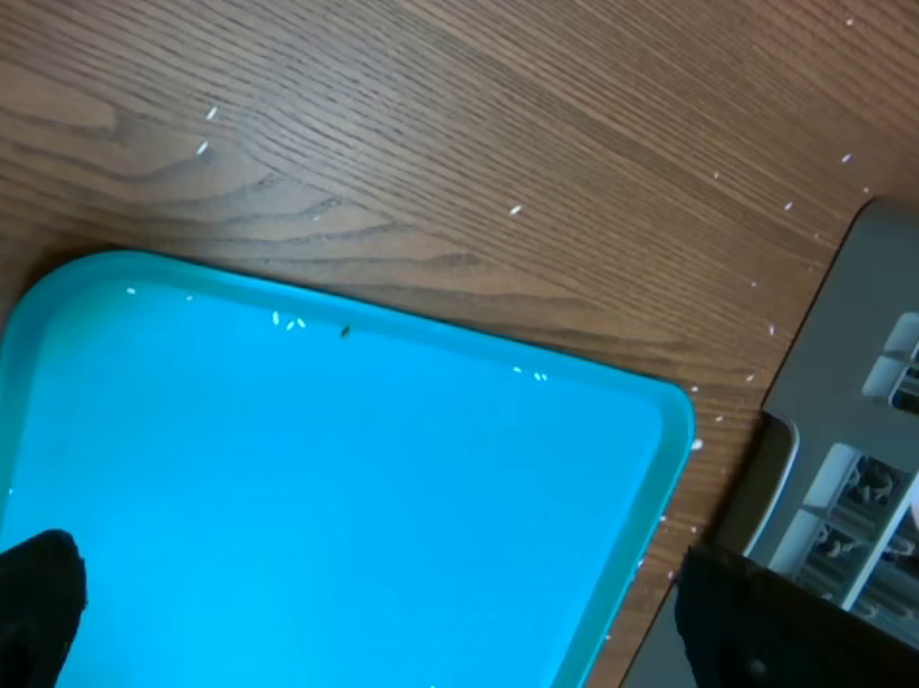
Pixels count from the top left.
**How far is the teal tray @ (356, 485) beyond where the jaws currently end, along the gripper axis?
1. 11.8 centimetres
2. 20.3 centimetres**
2

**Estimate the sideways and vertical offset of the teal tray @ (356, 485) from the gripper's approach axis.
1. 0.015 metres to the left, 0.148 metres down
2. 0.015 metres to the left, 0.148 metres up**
1

